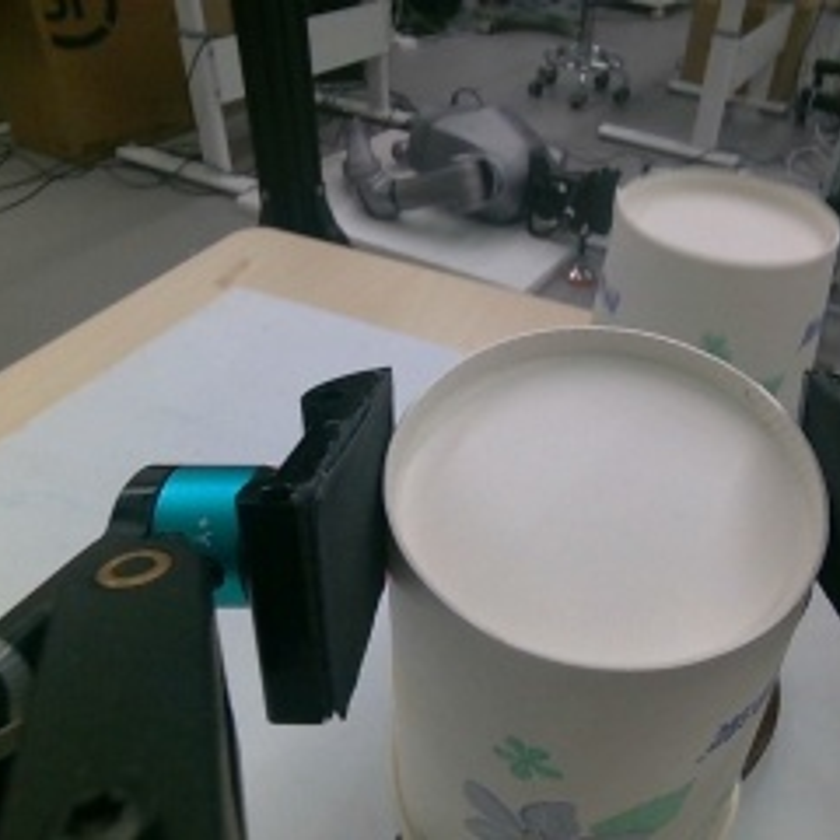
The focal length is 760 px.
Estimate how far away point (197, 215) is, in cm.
195.7
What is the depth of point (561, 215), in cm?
191.1
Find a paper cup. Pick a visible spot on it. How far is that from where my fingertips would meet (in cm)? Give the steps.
Where the fingertips would meet: pixel (593, 470), depth ≈ 11.4 cm
Paper cup: pixel (607, 498), depth ≈ 9.5 cm
Forward = object depth - fingertip depth = 9.5 - 11.4 = -1.9 cm
Right of the fingertips ≈ 0.0 cm
Down from the fingertips ≈ 0.2 cm
Total distance = √(forward² + right² + down²) = √((-1.9)² + 0.0² + 0.2²) = 1.9 cm
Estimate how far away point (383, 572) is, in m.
0.096
